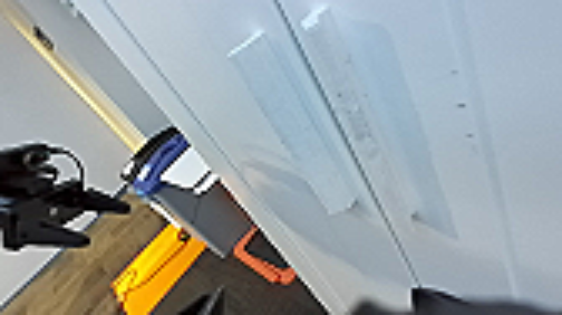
depth from camera for the spot at <142, 232>
a. 91.1 in b. 190.0 in
a. 91.1 in
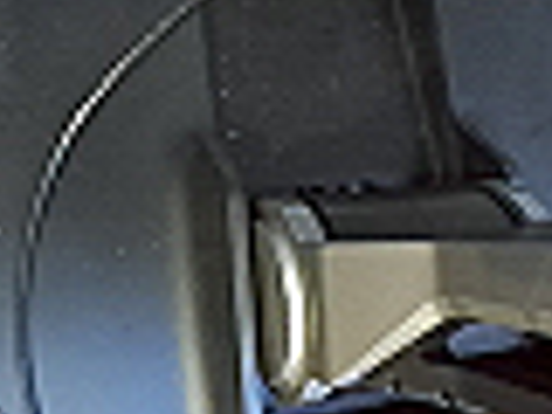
depth from camera for the spot at <389, 348>
a. 11.0 in b. 1.4 in c. 5.5 in d. 2.8 in
a. 11.0 in
